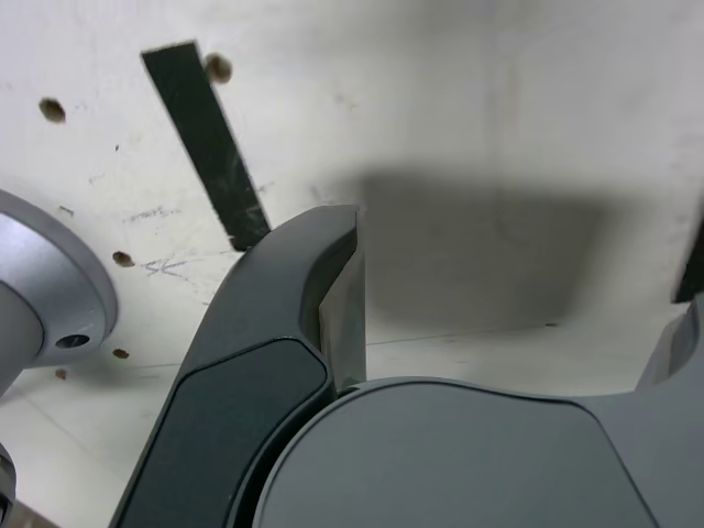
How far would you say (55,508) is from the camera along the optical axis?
36.3 centimetres

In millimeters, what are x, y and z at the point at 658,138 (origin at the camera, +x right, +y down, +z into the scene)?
(107, -44, 147)

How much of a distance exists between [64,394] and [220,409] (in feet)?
0.828

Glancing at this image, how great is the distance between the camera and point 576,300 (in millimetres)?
195

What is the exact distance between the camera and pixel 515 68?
0.445 ft

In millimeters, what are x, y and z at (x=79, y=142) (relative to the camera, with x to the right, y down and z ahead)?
(-100, -45, 158)

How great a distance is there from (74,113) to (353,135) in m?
0.100

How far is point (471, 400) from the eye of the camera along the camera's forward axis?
6.0 cm

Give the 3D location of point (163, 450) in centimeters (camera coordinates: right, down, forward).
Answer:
(-2.7, 2.7, 6.2)

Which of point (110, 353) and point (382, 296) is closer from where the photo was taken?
point (382, 296)

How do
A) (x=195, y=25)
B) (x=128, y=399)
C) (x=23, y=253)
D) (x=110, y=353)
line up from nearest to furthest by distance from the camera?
(x=195, y=25) → (x=23, y=253) → (x=110, y=353) → (x=128, y=399)

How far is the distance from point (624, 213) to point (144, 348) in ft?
0.769

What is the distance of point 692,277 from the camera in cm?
18.4

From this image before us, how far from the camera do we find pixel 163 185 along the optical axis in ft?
0.549

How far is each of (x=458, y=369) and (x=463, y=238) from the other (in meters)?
0.084

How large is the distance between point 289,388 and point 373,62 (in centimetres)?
11.0

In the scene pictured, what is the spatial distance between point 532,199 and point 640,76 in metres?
0.051

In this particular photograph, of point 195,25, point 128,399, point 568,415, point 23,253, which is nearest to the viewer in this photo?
point 568,415

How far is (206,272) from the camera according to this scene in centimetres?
19.3

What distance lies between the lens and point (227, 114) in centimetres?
14.9

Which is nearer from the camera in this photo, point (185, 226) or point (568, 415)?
point (568, 415)

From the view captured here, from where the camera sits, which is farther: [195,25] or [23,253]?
[23,253]

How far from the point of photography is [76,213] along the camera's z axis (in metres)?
0.178
